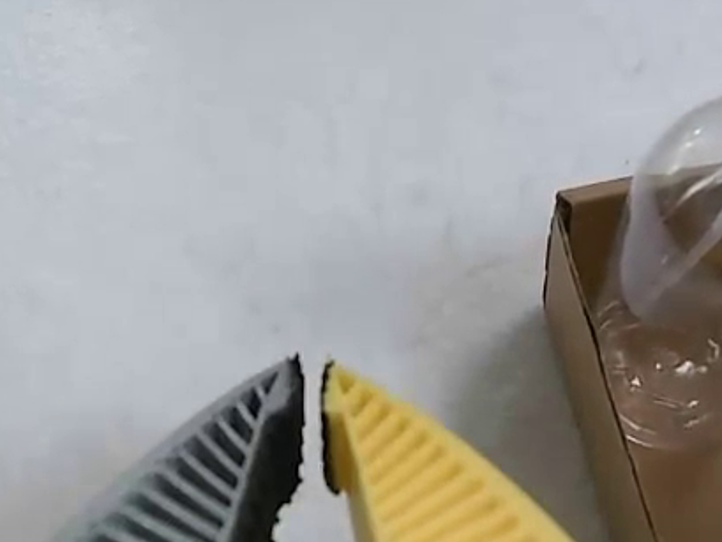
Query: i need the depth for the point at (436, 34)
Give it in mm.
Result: It's roughly 296 millimetres from the lens.
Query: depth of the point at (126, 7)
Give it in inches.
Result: I'd say 13.4 inches.
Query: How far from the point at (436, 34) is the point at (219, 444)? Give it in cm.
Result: approx 22.0 centimetres
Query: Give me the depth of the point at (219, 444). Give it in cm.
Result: Around 11.4 centimetres.
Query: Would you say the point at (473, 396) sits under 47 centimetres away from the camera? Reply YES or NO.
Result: YES.
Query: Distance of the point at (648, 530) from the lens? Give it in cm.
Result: Maybe 14.8 centimetres.
